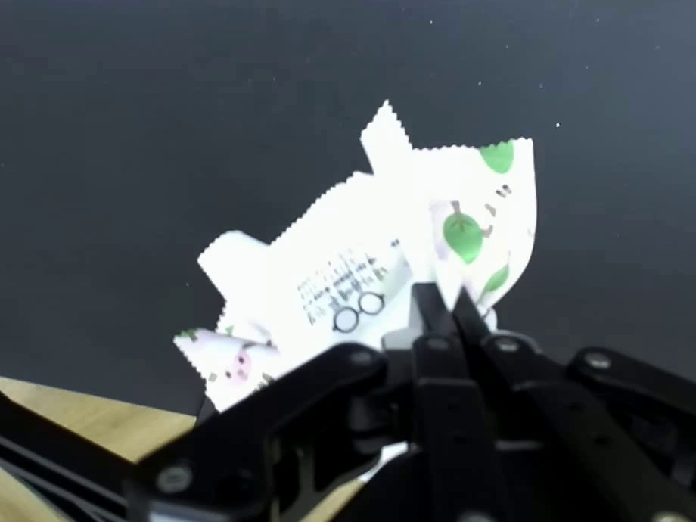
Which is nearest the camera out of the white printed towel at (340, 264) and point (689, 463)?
Point (689, 463).

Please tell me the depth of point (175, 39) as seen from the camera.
Approximately 40 centimetres.

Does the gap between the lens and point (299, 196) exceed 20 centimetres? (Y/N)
Y.

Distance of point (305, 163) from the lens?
Approximately 43 centimetres.

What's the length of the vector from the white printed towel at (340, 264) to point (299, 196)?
Approximately 25 centimetres.

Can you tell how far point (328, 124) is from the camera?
Approximately 42 centimetres.

